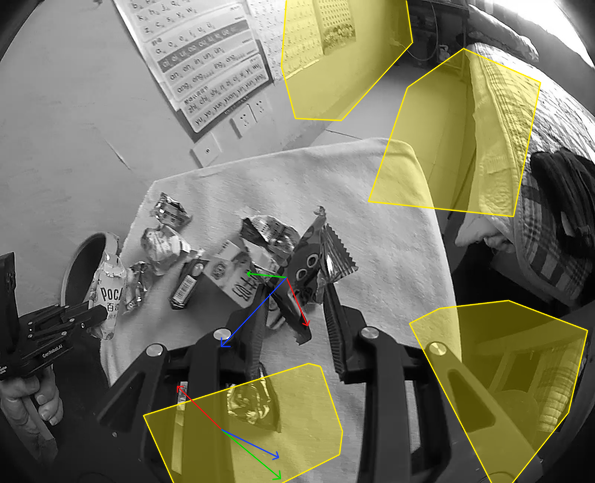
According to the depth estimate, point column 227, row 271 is twenty-five centimetres from the camera.
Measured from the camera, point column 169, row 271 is thirty-two centimetres away.
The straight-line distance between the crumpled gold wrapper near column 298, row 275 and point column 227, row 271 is fifteen centimetres.
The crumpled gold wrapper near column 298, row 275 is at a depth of twelve centimetres.
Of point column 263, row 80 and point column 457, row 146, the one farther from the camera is point column 457, row 146.
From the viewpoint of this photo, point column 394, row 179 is thirty-one centimetres away.
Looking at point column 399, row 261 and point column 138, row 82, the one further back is point column 138, row 82.
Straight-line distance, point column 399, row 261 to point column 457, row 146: one hundred five centimetres.
